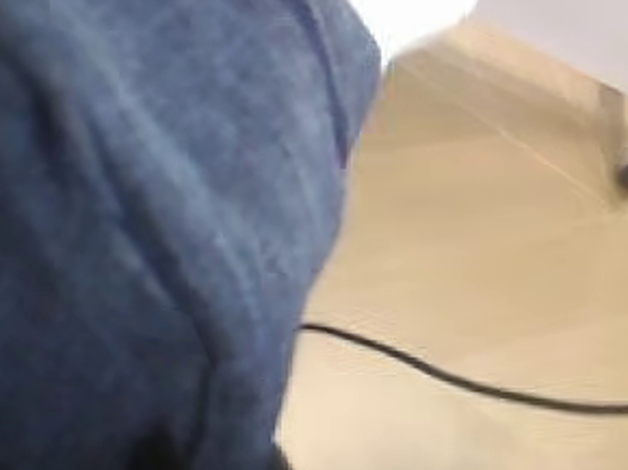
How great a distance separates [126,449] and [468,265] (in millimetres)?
1276

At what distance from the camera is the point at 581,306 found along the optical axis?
1.436m

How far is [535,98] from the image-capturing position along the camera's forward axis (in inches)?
61.34

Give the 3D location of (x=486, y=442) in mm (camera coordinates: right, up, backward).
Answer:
(198, -242, -1273)

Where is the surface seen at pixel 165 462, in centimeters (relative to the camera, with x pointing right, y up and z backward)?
(-1.5, -2.3, -10.7)

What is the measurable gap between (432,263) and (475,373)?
14.4 cm

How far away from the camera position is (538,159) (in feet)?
4.957

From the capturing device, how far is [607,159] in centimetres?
157.3

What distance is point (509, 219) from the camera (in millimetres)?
1438

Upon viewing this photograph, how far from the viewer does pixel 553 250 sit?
145.3 centimetres

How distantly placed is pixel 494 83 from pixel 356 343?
496 millimetres

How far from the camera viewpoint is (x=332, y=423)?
117.2 centimetres

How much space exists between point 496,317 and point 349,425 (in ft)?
0.910

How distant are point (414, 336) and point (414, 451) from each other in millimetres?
140

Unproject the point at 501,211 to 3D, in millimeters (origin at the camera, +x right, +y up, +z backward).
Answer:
(243, 31, -1439)

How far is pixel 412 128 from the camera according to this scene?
56.29 inches

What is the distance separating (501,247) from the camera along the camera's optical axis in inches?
55.48
